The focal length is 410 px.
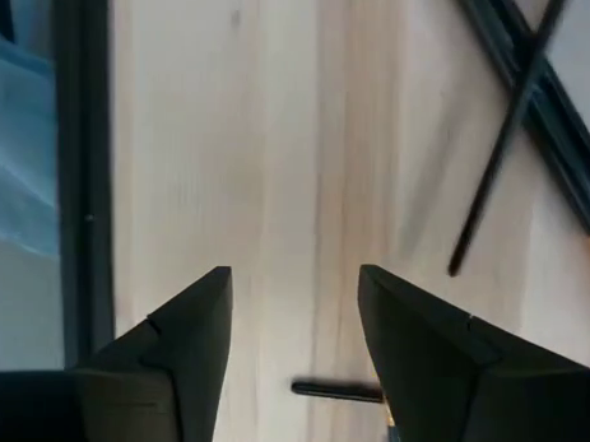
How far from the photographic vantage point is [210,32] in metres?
0.131

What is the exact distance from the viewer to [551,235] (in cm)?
13.8

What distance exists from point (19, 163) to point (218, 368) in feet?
0.365

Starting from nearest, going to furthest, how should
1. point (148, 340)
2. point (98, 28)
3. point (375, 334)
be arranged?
point (148, 340) < point (375, 334) < point (98, 28)

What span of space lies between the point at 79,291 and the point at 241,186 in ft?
0.229

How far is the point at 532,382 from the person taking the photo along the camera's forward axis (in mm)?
51

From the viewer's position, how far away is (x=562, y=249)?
5.44 inches

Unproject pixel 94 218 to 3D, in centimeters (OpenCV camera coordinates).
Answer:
(-7.0, -0.1, 14.0)

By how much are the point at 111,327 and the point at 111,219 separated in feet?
0.130

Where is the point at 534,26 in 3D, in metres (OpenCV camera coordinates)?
(0.073, -0.059, 0.130)

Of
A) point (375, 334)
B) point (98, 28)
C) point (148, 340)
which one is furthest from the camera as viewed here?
point (98, 28)

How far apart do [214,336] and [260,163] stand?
0.226 feet

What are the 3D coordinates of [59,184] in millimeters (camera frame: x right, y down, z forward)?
(-82, -13, 139)

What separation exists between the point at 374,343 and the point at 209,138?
8.2 cm

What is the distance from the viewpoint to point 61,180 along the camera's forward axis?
138 mm

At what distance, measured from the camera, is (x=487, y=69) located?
0.131 meters

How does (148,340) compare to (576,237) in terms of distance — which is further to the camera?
(576,237)

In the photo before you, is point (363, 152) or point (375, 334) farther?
point (363, 152)

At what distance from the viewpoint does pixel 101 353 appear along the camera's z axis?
0.204ft

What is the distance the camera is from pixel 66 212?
13.9 cm

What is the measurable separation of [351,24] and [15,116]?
0.120 meters

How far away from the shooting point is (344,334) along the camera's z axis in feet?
0.473

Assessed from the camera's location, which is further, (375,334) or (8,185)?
(8,185)
